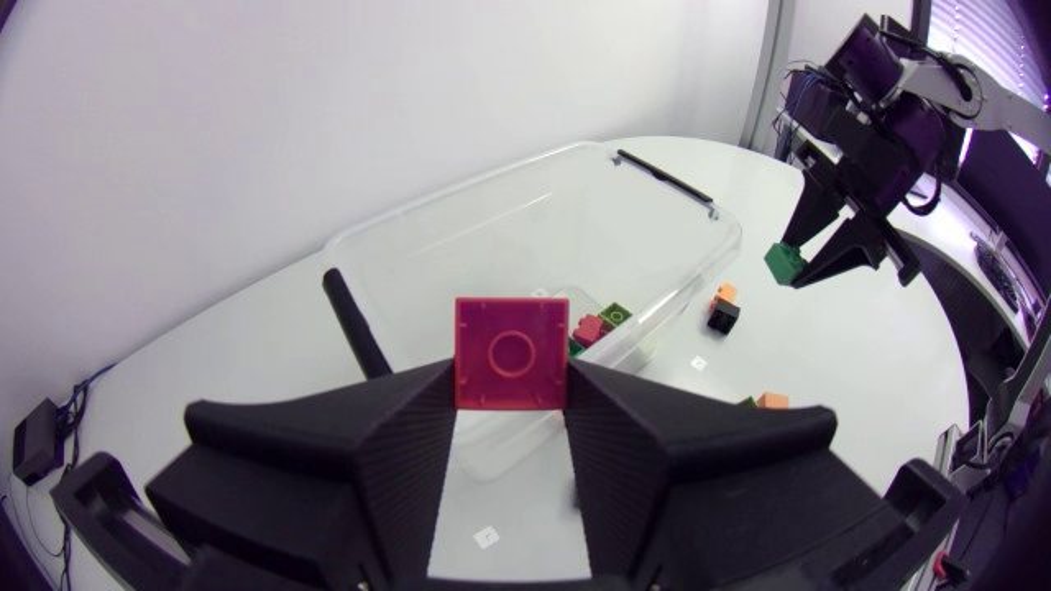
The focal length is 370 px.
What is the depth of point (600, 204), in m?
0.379
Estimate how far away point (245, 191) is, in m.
0.410
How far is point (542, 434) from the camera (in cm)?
27.9
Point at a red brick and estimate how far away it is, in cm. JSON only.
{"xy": [513, 352], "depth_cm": 10.3}
